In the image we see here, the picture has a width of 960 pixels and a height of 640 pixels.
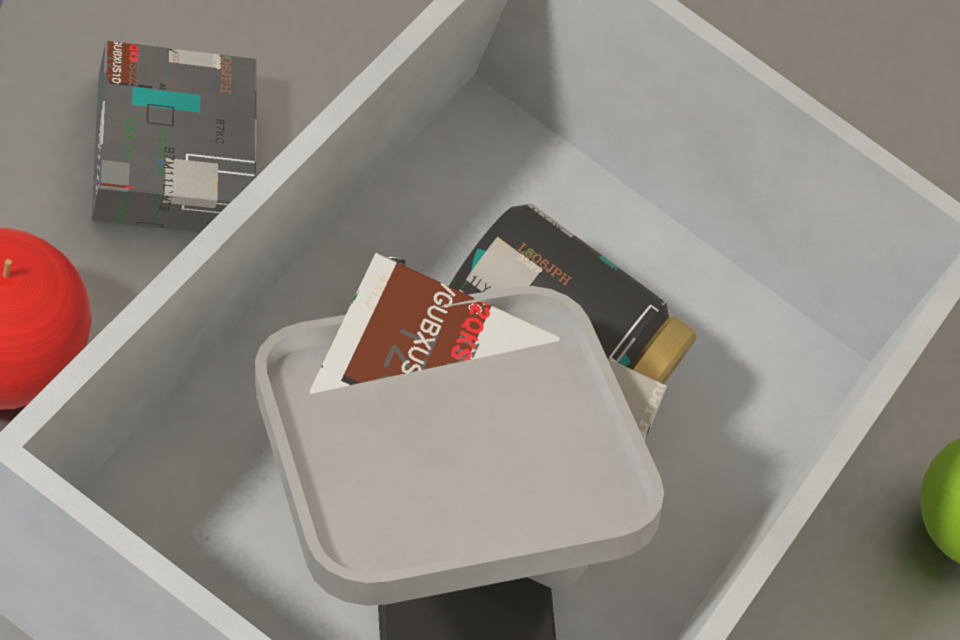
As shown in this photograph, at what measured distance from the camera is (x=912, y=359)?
0.968m

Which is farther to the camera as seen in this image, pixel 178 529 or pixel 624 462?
pixel 178 529

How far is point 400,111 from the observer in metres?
1.038

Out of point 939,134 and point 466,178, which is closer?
point 466,178

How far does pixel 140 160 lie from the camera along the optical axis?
102.6cm

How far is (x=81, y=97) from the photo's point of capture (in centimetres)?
107.0

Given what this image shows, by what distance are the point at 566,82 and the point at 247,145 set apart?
162 mm

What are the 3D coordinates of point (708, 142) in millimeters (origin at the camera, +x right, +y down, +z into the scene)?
(107, -83, 1071)

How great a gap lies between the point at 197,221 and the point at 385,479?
0.692 ft

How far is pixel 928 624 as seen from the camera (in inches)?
41.16

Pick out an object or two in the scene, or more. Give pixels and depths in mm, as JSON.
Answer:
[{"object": "box", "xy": [172, 135], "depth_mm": 1037}]

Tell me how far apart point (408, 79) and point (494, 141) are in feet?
0.383

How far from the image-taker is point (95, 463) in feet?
3.153

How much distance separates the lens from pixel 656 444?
41.44 inches

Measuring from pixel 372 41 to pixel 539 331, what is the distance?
25.0 centimetres

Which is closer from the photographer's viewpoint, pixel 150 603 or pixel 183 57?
pixel 150 603

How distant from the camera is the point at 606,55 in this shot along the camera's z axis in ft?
3.516

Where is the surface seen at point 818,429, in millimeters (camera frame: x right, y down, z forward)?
(160, 52, 1081)
